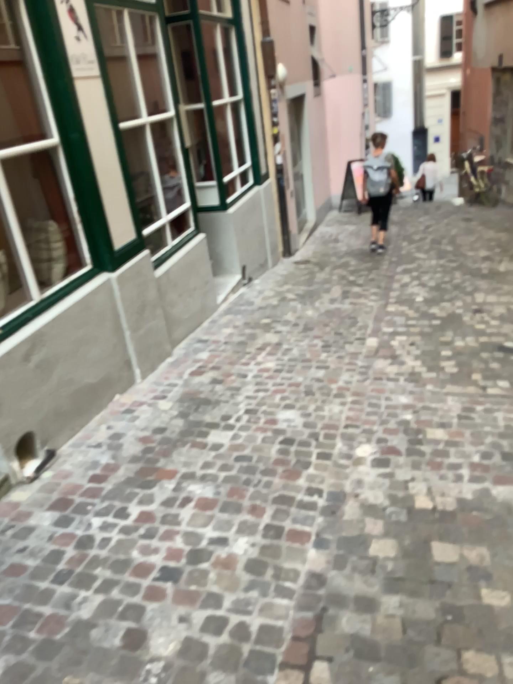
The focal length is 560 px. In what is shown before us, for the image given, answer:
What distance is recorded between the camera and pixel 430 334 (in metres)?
4.28

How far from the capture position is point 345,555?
2.11 metres

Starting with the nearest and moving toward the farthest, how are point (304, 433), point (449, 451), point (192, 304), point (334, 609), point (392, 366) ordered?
1. point (334, 609)
2. point (449, 451)
3. point (304, 433)
4. point (392, 366)
5. point (192, 304)

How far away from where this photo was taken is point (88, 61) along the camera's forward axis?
10.7 feet

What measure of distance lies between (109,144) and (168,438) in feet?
5.91

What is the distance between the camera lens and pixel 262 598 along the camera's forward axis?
194 cm

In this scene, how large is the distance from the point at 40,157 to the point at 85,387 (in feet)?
4.10

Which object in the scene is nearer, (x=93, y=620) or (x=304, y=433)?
(x=93, y=620)

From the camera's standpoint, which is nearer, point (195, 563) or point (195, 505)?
point (195, 563)

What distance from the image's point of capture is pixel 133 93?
4074mm

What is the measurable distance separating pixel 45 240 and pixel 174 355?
1.47m

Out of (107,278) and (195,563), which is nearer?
(195,563)

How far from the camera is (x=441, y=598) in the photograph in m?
1.87

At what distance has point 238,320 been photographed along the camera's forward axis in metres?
4.95

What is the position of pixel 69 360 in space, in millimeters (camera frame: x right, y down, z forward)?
(-1001, 141, 3039)

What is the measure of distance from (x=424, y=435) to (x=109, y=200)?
7.53ft

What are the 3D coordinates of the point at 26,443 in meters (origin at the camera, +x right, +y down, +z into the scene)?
(-1.10, 0.53, 2.72)

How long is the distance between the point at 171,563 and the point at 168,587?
118 millimetres

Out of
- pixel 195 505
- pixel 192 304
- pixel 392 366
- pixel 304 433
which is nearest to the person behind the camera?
pixel 195 505

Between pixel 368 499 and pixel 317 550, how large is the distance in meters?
0.39

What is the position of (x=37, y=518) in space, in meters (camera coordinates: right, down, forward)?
(-0.94, 0.79, 2.43)

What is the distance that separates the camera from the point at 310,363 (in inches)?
154

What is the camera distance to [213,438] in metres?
3.02
